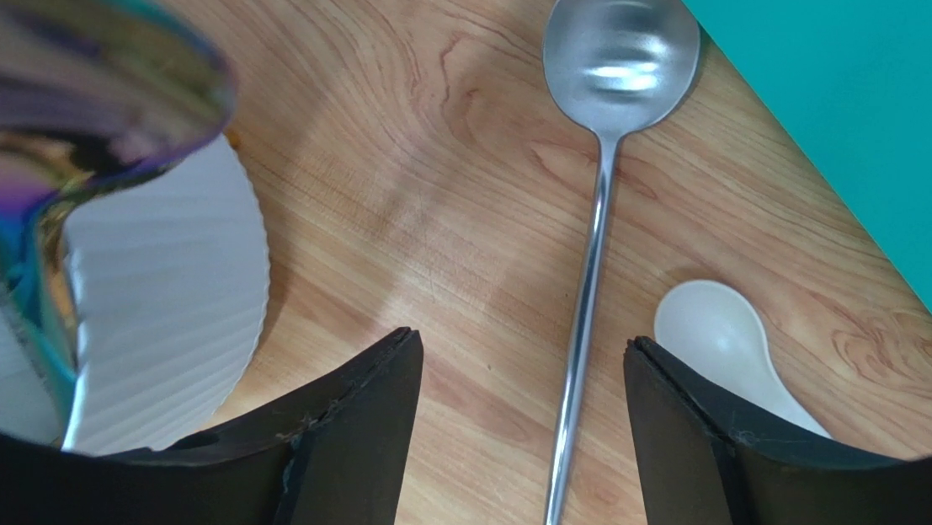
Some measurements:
The silver spoon near (587, 319) - right of the hand or not?
[1] Yes
[2] No
[1] Yes
The silver spoon near (587, 319) — how far ahead of the fingertips along the approach axis?
[1] 3.0 centimeters
[2] 6.1 centimeters
[1] 3.0 centimeters
Fingertips: closer than 20 centimeters to the white ceramic spoon near (724, 342)?
[1] No
[2] Yes
[2] Yes
